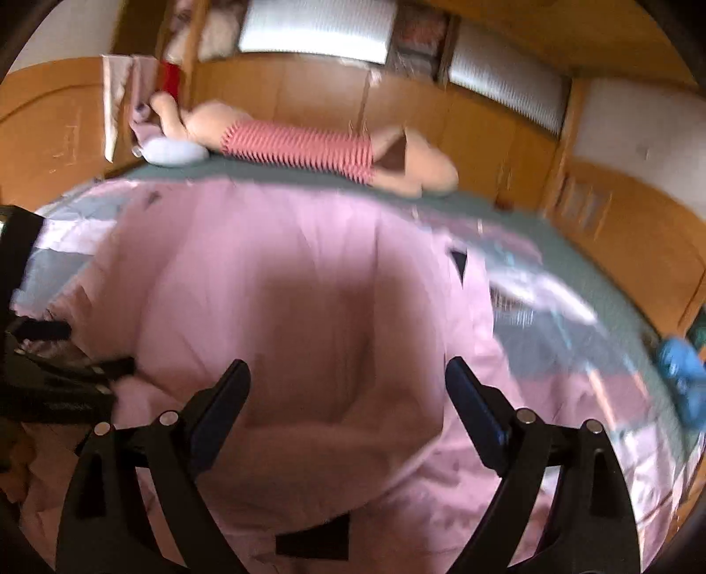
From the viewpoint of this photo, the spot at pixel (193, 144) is 73.1cm away.
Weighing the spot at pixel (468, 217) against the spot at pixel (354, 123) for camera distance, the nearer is the spot at pixel (468, 217).
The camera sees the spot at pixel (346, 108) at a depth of 98.3cm.
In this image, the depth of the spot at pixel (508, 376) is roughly 21.4cm.
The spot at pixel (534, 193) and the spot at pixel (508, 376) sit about 138.6cm from each other.
